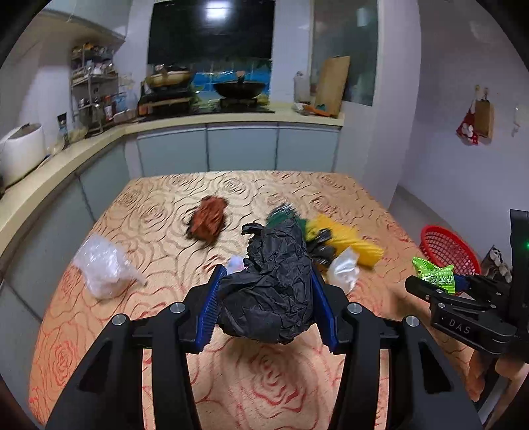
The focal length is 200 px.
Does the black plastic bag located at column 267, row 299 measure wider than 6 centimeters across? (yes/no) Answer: No.
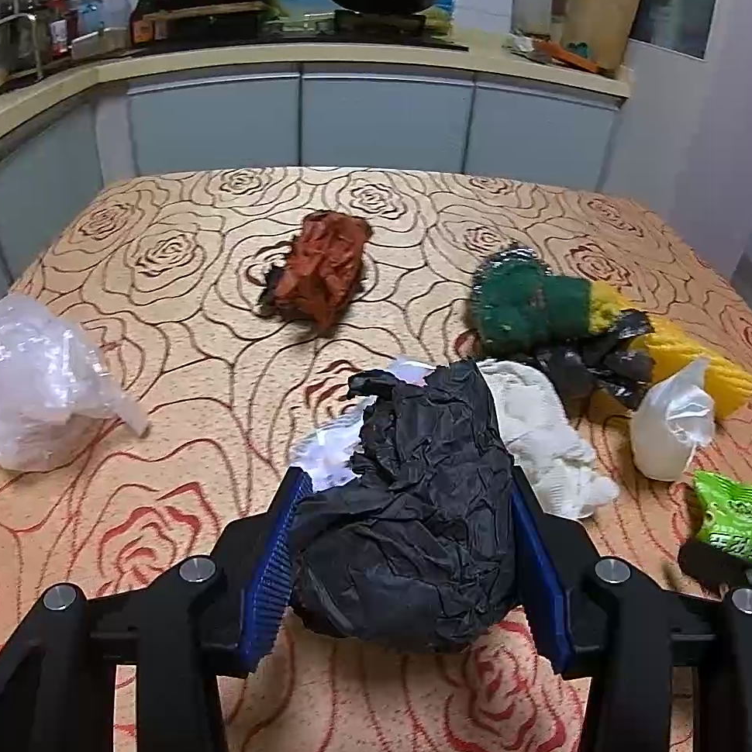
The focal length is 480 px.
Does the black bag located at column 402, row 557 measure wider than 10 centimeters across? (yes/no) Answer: No.
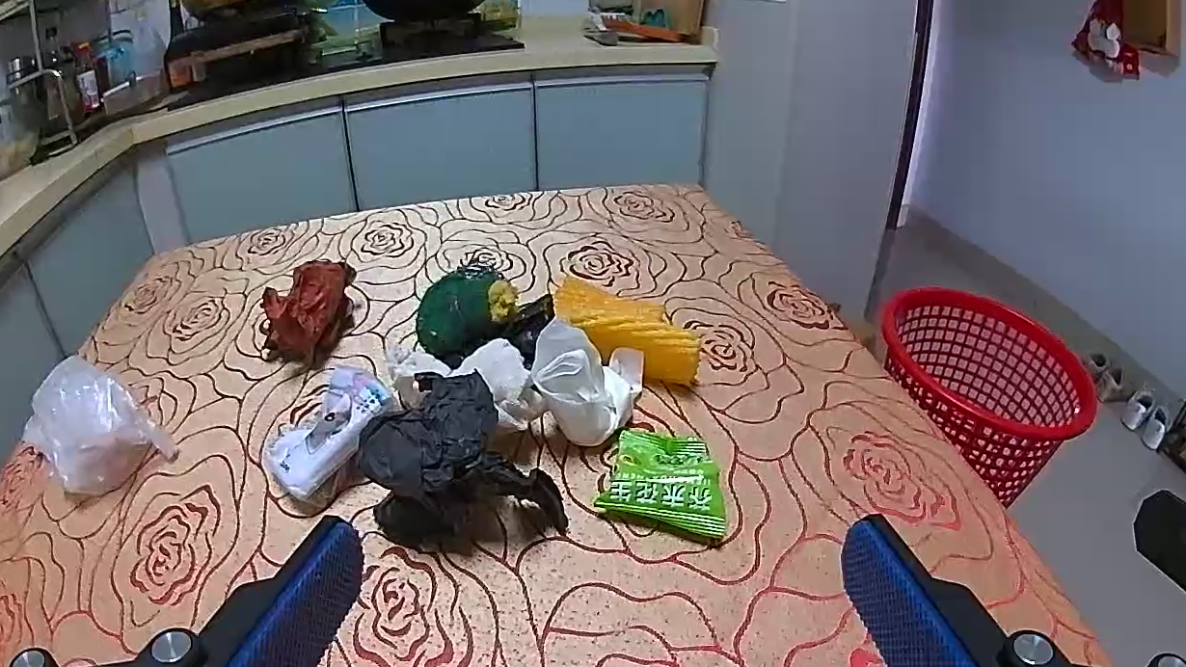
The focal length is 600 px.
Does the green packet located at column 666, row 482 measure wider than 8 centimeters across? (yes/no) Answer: No.
